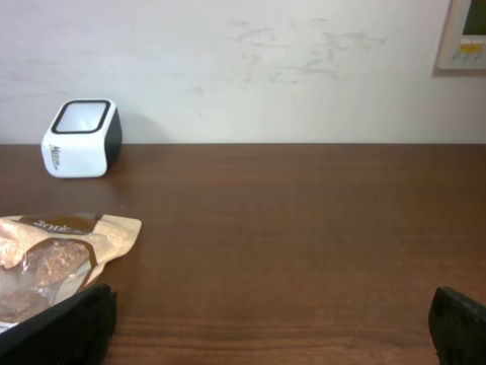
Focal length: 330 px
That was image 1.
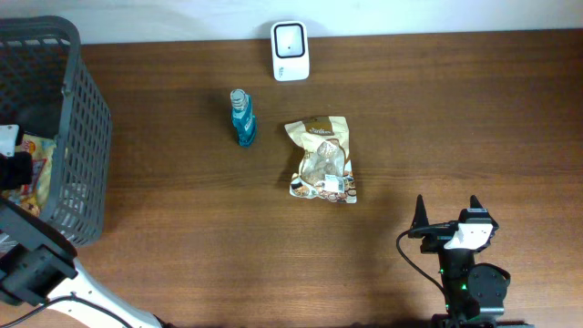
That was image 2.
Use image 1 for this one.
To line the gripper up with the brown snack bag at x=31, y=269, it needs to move 21.6 cm to the left.
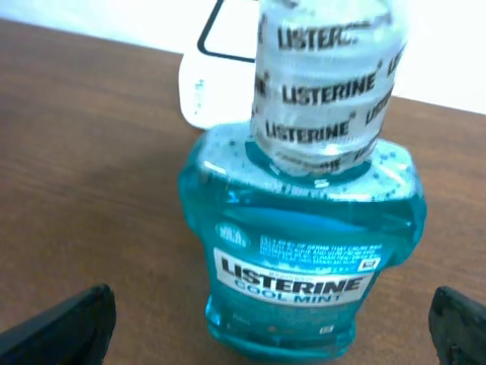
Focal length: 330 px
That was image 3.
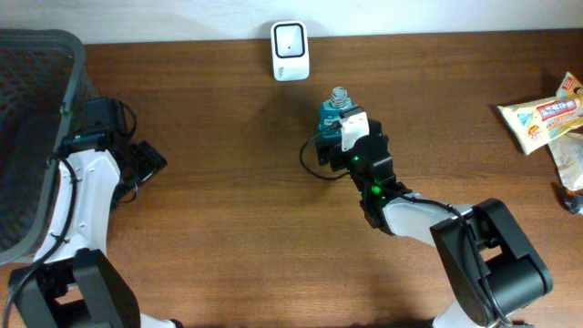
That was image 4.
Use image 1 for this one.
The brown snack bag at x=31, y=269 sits 29.2 cm from the camera.
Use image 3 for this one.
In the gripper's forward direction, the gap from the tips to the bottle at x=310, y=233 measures 0.5 cm.
